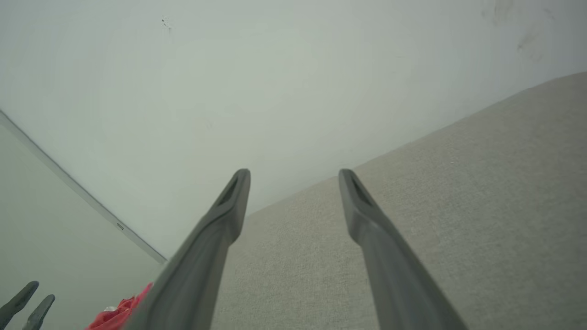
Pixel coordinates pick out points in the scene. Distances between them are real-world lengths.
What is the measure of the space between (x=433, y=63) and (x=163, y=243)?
1.186 meters

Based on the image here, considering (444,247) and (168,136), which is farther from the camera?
(168,136)

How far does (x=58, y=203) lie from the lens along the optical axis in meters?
0.839

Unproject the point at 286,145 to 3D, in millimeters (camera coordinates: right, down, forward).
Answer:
(-17, -52, 650)

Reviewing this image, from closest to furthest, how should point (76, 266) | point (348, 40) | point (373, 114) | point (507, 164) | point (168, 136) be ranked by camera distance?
point (507, 164)
point (348, 40)
point (373, 114)
point (168, 136)
point (76, 266)

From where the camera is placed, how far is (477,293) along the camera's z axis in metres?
0.179

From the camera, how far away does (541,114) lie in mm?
289

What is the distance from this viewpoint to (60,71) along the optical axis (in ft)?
2.185

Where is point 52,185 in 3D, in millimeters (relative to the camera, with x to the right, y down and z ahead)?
(-953, 91, 848)

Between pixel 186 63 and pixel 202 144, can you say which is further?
pixel 202 144

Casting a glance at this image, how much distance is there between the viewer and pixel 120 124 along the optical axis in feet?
2.380

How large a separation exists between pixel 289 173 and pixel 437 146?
41.5 cm

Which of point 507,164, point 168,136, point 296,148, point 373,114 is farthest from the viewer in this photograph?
point 168,136

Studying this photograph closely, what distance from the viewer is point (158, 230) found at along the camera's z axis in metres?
0.961

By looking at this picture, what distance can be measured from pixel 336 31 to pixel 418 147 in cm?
30.9

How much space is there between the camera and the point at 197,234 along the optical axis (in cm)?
7.3

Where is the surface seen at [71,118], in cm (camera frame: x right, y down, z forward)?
(-76.8, -15.7, 74.9)

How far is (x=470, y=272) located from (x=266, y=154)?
55.1 cm

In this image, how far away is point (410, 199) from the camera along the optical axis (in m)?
0.300

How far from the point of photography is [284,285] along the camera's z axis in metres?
0.305

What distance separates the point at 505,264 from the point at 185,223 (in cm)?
95.7

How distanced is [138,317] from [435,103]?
0.632m

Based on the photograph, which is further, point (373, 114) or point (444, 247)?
point (373, 114)
